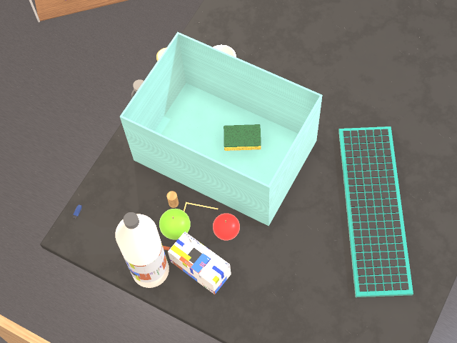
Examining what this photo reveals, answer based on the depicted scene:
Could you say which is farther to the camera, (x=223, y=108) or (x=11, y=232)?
(x=11, y=232)

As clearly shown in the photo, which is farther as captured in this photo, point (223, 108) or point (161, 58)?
point (223, 108)

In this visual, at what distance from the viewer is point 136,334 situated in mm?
2736

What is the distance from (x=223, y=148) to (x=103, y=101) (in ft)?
4.125

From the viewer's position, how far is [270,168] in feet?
6.481

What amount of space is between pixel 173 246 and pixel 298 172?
373 mm

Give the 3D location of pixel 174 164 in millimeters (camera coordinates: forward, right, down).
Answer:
(1886, -127, -16)

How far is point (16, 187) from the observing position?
2.997 meters

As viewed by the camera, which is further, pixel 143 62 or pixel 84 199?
pixel 143 62

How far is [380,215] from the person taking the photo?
189.5cm

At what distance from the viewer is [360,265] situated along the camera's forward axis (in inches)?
72.58

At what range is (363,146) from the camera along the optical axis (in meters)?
1.976

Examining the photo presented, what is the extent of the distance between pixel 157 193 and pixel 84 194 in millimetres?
180

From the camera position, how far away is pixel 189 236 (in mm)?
1831

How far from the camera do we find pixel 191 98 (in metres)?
2.073

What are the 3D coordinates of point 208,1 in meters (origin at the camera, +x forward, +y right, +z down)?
(2.210, -0.056, -0.470)

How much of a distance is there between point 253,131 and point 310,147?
0.147 meters
